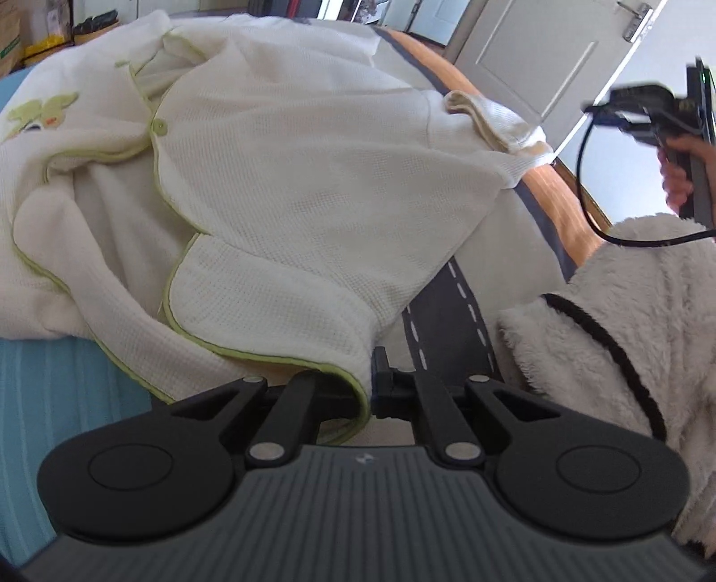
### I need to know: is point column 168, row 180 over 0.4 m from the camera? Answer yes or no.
No.

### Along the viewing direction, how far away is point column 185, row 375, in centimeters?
~12 cm.

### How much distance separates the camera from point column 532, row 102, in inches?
~49 in.

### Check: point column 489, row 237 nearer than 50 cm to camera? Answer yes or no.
Yes.

